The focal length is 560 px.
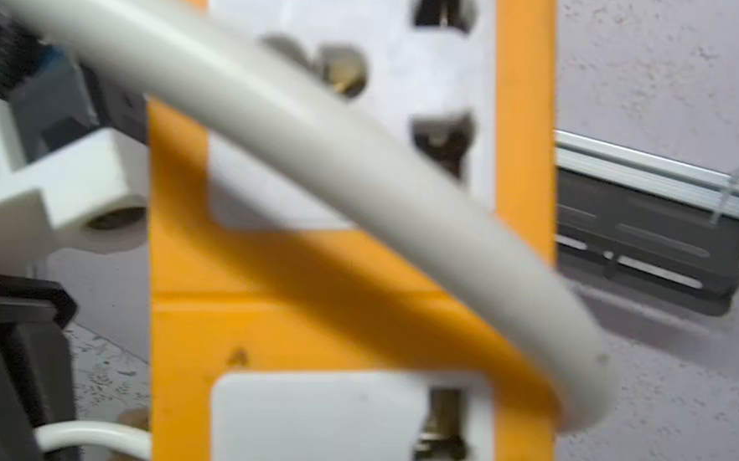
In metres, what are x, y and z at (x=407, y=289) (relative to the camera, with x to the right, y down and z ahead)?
(0.004, 0.007, 0.067)

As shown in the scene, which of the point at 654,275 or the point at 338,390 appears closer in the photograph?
the point at 338,390

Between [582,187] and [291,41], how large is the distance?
0.51 m

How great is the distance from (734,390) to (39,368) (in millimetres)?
583

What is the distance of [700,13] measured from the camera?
517mm

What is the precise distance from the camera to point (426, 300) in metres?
0.07

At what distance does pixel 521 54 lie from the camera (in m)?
0.07

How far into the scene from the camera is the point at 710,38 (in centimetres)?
51.6

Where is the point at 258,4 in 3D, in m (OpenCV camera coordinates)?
(-0.013, -0.024, 0.068)

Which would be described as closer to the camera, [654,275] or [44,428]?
[44,428]

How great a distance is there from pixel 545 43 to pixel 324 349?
43 mm

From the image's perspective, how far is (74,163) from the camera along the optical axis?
0.553 ft

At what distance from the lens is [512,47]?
0.07 m

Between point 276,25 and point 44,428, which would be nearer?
point 276,25

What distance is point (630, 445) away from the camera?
0.57 meters

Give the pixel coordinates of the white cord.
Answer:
(251, 79)

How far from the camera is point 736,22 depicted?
1.660 ft

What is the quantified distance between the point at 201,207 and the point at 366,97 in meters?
0.02
